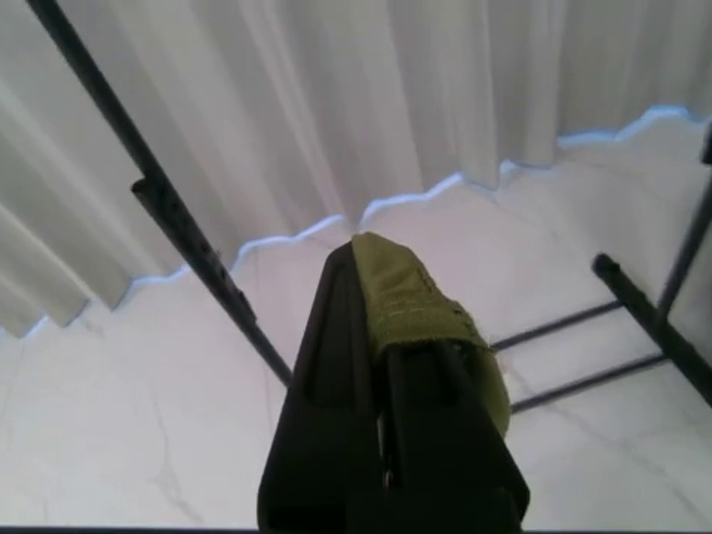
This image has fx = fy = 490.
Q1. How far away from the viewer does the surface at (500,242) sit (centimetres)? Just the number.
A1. 130.9

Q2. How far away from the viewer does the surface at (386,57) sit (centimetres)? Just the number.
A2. 114.7

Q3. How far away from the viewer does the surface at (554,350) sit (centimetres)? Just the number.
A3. 107.8

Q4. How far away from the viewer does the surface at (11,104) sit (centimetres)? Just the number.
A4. 99.9

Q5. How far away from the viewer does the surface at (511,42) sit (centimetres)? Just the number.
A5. 116.9

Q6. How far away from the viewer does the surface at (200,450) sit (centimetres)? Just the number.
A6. 110.8

